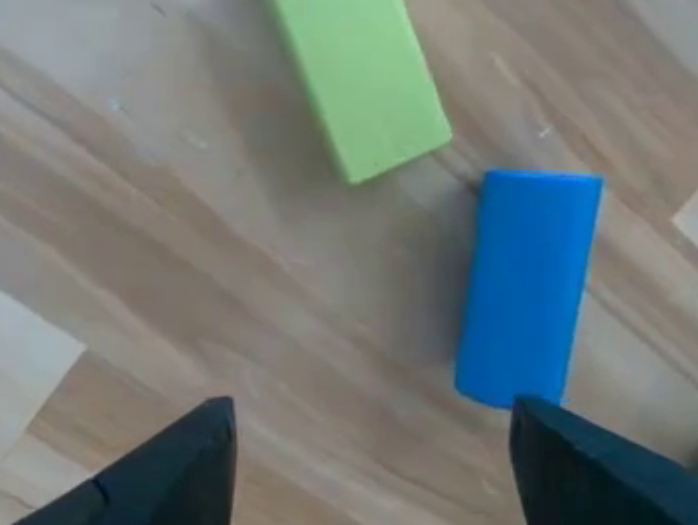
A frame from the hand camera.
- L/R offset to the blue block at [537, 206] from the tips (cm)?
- 4.3 centimeters to the right
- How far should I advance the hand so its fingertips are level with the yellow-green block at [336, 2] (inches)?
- 2.6 inches
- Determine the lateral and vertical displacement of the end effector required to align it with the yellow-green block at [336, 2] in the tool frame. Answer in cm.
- 0.7 centimeters to the left, 7.1 centimeters up
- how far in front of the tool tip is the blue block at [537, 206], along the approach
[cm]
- 6.1 centimeters
